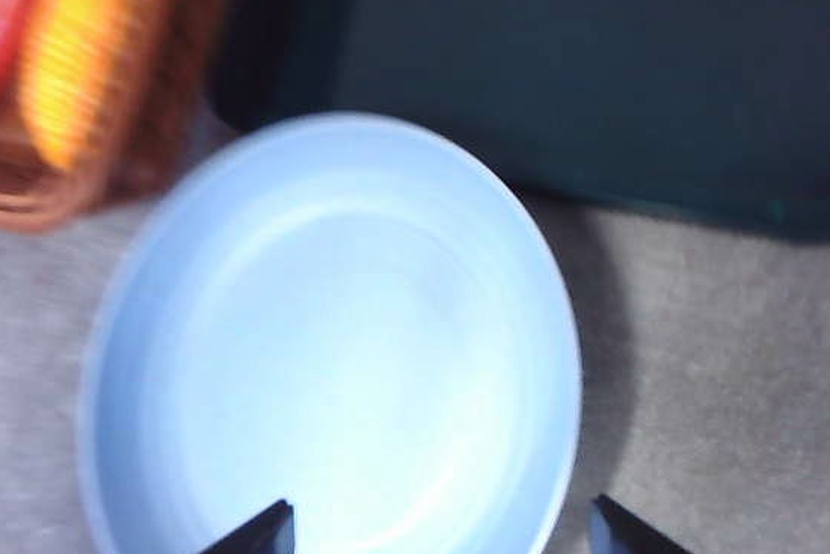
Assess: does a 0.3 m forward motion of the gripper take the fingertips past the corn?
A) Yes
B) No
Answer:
A
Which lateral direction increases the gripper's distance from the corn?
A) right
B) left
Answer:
A
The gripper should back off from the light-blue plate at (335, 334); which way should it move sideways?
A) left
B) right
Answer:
B
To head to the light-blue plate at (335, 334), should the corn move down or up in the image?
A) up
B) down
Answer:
B
